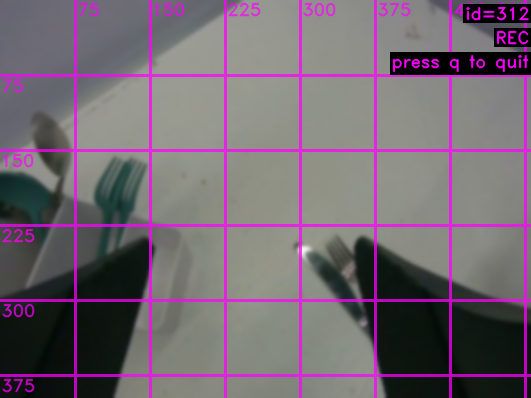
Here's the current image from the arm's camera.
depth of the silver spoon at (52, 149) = 0.254 m
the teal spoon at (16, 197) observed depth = 0.260 m
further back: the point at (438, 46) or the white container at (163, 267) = the point at (438, 46)
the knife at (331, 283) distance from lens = 0.379 m
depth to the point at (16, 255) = 0.295 m
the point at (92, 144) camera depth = 0.442 m
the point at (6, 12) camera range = 0.367 m
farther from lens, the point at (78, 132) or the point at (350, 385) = the point at (78, 132)
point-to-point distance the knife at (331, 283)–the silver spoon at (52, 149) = 0.299 m
